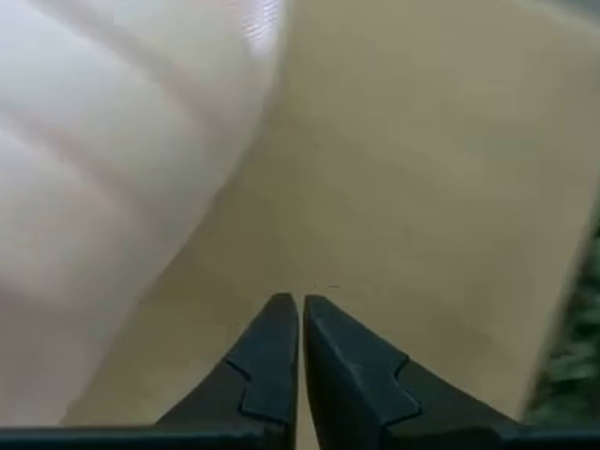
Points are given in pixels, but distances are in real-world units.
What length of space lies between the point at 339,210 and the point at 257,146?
0.095ft

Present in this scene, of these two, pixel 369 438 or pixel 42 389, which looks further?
pixel 42 389

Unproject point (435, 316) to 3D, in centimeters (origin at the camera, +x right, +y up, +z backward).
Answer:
(3.7, -2.5, -14.3)

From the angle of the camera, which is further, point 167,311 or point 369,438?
point 167,311

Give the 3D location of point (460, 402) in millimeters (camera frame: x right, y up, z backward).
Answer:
(20, -22, -65)

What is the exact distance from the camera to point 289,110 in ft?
0.470

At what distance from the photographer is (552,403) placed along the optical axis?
17.8 cm

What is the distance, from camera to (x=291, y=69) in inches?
5.68

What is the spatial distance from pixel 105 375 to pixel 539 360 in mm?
119

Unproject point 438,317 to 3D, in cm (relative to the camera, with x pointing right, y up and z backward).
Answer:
(3.8, -2.6, -14.3)

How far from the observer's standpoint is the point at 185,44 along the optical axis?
0.444 ft

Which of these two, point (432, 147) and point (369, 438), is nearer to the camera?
point (369, 438)

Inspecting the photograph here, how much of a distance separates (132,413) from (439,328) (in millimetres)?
87

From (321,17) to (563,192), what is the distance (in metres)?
0.085

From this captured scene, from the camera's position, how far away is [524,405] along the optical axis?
144 mm

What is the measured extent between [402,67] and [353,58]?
14 mm

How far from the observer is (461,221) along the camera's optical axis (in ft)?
0.478

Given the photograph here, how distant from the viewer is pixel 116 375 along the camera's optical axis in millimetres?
133

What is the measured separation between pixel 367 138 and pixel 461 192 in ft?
0.100

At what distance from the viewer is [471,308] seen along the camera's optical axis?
144mm

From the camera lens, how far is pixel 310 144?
14.3cm
